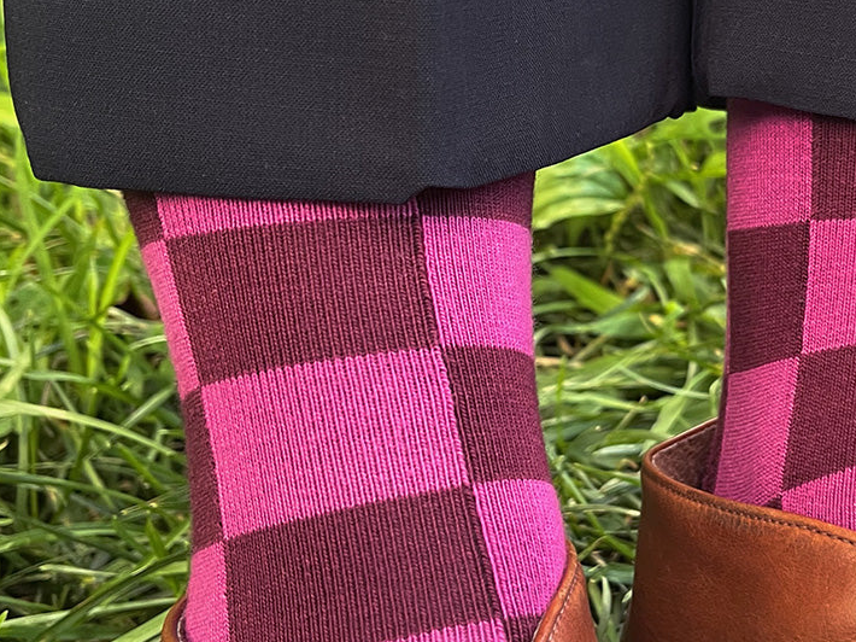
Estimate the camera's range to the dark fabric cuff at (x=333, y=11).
Roughly 52.6cm.
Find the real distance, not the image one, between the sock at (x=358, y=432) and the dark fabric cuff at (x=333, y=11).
Roughly 11.2cm.
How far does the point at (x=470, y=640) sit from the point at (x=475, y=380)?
Roughly 7.4cm.
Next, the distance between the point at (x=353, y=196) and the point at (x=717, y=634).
Roughly 16.2cm.
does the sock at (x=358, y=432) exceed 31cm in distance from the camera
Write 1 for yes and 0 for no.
1
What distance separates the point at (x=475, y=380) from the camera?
Roughly 56.3cm.
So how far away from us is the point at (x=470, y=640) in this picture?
Roughly 53.5cm.
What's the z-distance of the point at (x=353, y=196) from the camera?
Roughly 54.0cm.
